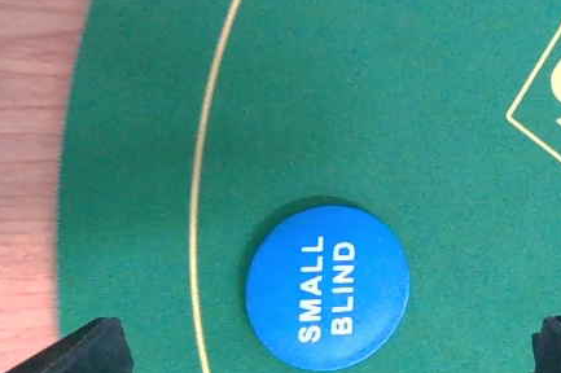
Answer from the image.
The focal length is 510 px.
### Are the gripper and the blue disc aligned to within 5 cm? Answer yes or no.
yes

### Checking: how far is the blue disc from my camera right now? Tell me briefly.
About 14.7 cm.

